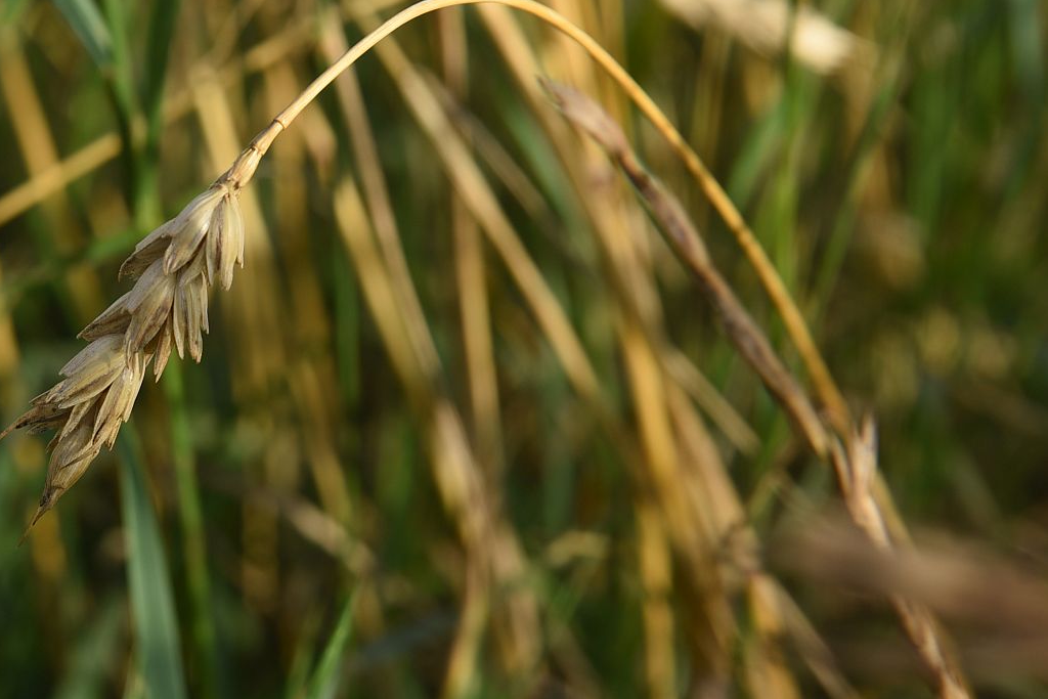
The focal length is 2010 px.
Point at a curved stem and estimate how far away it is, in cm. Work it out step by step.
Position in the image: (639, 101)
Opposite edges: (361, 38), (846, 410)
Size in pixels = √((846 − 361)² + (410 − 38)²) = 611 px
Physical size ≈ 9.9 cm
Distance from the camera = focal length × physical size ÷ size in pixels = 2010 × 9.9 ÷ 611 = 32.6 cm
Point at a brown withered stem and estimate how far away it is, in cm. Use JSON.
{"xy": [813, 430], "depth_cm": 33.2}
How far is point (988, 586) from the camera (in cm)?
21.6
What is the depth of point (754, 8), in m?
0.423
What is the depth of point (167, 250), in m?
0.274
